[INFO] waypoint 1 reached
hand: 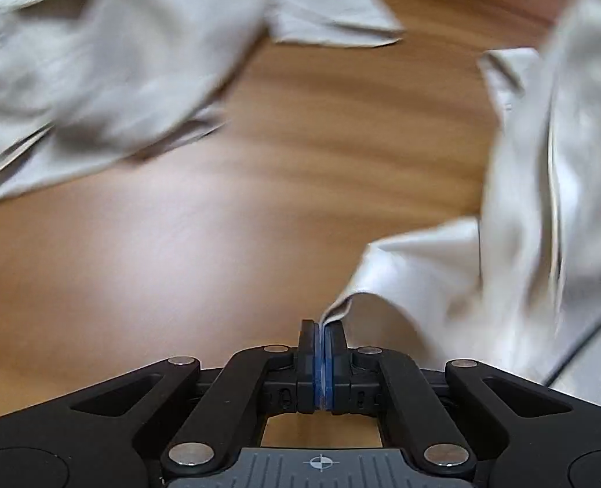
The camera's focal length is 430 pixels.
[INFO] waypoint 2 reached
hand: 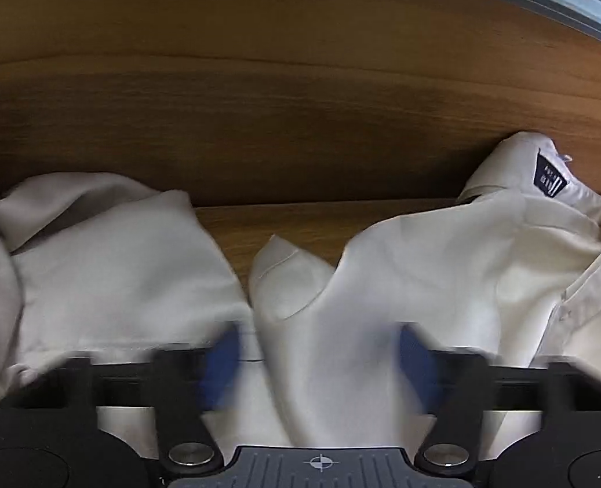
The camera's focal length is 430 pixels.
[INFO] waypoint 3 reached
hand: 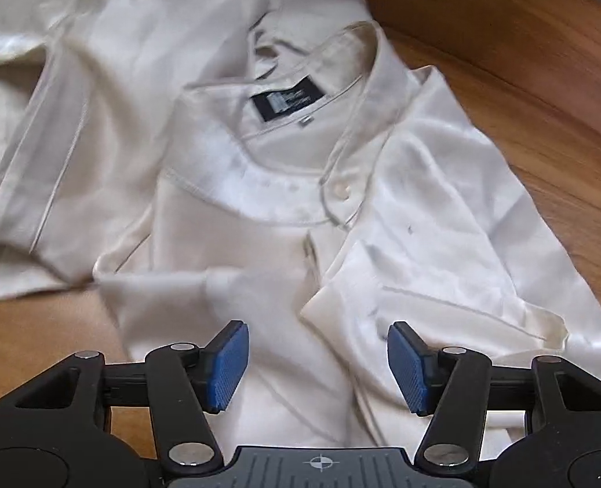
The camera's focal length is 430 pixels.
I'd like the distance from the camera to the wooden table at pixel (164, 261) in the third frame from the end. 0.204m
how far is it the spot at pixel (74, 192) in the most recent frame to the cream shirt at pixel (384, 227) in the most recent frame 0.168m
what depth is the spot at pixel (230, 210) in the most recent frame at 0.210m
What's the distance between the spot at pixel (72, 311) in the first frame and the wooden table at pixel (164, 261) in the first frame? 0.052m
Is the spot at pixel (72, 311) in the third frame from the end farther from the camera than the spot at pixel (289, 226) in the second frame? No
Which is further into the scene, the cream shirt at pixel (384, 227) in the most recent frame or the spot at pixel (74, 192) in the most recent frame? The cream shirt at pixel (384, 227) in the most recent frame
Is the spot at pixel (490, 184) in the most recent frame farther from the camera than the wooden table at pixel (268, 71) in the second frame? Yes
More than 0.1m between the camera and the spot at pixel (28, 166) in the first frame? Yes
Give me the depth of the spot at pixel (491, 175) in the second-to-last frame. 0.222m
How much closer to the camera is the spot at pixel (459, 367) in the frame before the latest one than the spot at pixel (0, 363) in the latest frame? 0.074m
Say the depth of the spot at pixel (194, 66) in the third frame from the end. 0.224m
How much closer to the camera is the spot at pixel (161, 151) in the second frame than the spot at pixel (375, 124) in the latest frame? 0.093m
